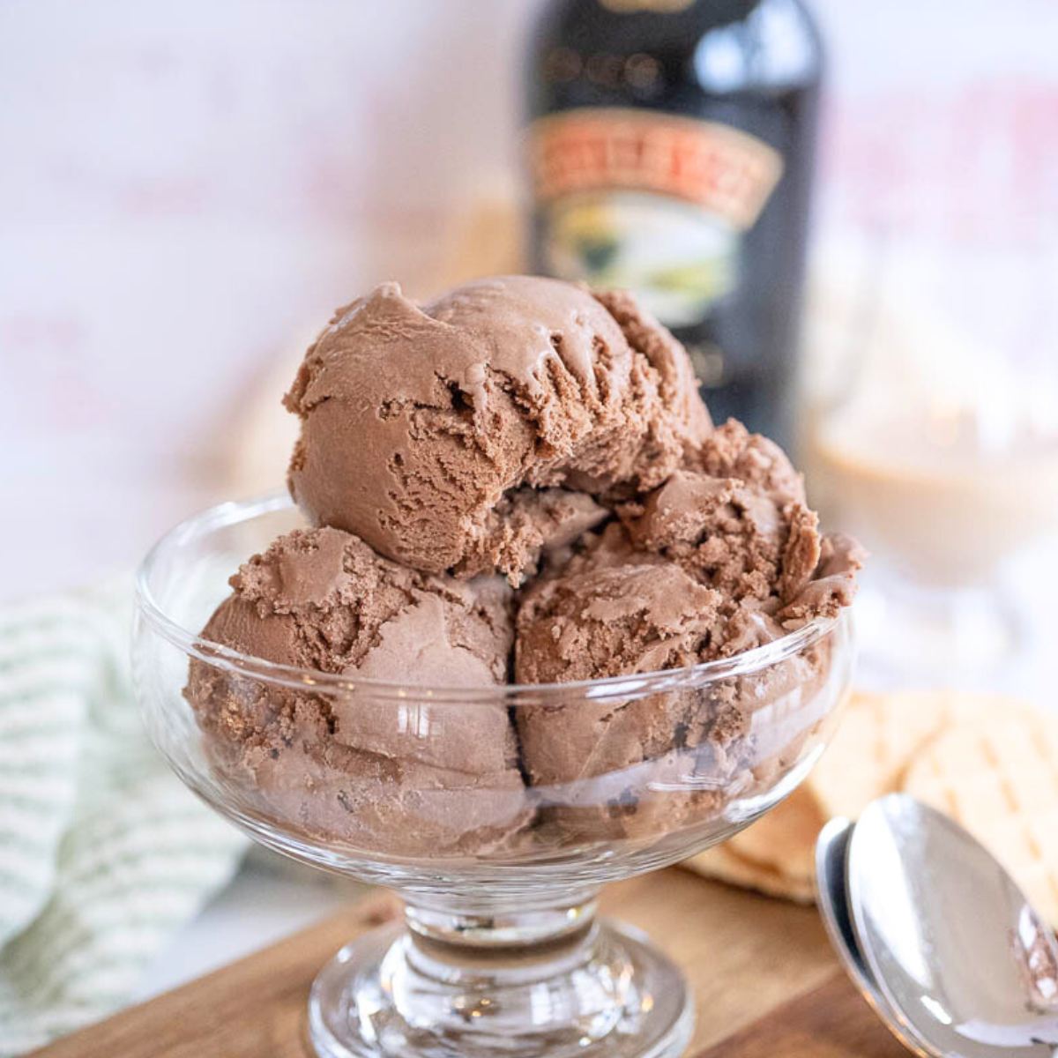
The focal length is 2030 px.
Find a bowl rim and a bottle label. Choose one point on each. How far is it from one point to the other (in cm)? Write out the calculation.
Bowl rim: at (421, 689), depth ≈ 25.9 cm
Bottle label: at (650, 203), depth ≈ 55.5 cm
Difference across the image ≈ 11.9 cm
Depth difference = 55.5 − 25.9 = 29.6 cm
Distance = √(difference across the image² + depth difference²) = √(11.9² + 29.6²) = 31.9 cm
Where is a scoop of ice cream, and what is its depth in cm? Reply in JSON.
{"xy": [679, 618], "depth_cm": 28.0}
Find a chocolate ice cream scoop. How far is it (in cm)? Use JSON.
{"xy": [486, 419], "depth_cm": 28.1}
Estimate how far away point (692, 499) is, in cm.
29.5
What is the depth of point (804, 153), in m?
0.565
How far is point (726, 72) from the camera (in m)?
0.543
